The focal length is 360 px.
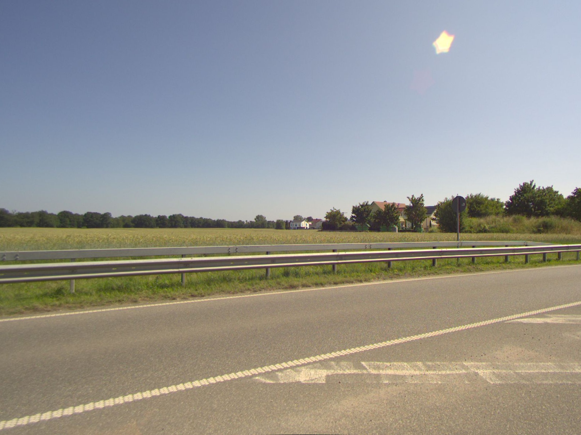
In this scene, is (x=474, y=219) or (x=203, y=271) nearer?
(x=203, y=271)

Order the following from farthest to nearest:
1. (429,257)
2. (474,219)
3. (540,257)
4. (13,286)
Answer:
(474,219)
(540,257)
(429,257)
(13,286)

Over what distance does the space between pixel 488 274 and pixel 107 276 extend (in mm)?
9629

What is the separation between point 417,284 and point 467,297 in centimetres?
151

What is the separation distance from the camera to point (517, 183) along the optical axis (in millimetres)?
68176

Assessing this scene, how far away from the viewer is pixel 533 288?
7632mm

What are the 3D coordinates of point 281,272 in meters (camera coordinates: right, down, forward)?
(-0.22, 1.34, 9.12)

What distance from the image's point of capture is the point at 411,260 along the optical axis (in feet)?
38.5

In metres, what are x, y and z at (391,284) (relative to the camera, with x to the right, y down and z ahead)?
(2.31, 1.48, 8.08)

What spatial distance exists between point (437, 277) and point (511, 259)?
7.33 metres

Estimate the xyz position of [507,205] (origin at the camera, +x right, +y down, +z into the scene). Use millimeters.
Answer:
(42081, -2195, 67159)

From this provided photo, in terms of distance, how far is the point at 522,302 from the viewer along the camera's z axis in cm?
632

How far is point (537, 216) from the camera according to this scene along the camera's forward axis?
5481 centimetres

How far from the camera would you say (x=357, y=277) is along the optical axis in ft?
29.1

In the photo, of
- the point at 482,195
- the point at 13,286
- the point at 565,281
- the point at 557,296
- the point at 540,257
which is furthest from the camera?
the point at 482,195

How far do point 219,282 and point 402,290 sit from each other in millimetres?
3906

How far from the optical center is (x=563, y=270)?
10543mm

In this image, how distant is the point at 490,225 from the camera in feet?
195

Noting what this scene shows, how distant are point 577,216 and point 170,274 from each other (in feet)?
234

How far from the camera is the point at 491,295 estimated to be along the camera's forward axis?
695cm

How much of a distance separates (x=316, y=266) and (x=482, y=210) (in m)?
74.7

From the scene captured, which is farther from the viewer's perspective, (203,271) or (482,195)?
(482,195)

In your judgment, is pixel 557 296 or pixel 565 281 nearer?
pixel 557 296
